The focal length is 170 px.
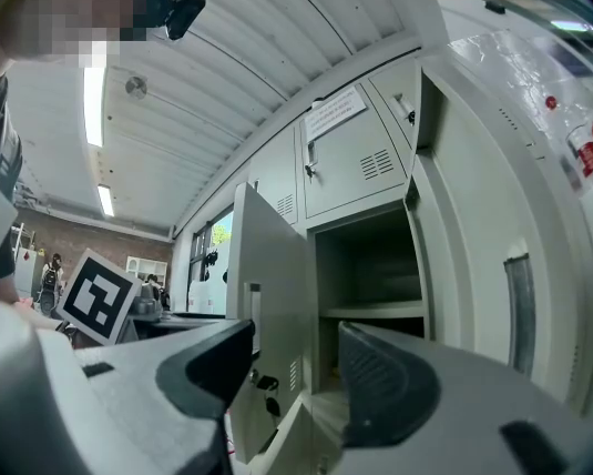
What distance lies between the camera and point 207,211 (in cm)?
273.7

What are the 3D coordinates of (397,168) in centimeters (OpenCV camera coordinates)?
(21.3, -14.7, 31.1)

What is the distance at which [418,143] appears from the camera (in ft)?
0.51

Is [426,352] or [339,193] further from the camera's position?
[339,193]

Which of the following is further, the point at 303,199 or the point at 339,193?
the point at 303,199

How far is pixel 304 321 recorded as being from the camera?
37.6 cm

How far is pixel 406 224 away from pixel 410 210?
0.685 feet

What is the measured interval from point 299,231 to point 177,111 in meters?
1.94

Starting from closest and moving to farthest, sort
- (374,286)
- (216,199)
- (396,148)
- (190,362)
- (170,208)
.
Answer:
(190,362) → (396,148) → (374,286) → (216,199) → (170,208)

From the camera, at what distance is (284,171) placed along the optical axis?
0.57 m

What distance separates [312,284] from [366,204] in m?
0.23

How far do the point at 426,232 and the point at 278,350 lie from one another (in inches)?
13.11

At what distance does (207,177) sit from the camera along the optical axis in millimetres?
2311

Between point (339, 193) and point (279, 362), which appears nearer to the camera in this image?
point (279, 362)

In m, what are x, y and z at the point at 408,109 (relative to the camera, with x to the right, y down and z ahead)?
(0.271, -0.312, 0.306)

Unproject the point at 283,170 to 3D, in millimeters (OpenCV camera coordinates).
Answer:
(-48, -241, 579)

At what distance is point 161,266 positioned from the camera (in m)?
3.46

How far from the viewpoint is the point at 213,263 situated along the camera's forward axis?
2.63m

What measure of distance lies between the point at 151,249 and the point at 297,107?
14.474 ft

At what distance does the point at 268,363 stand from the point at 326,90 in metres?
1.71

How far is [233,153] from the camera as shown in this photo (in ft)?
6.42

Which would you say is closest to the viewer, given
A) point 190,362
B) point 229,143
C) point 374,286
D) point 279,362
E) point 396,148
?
point 190,362

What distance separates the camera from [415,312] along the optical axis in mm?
236
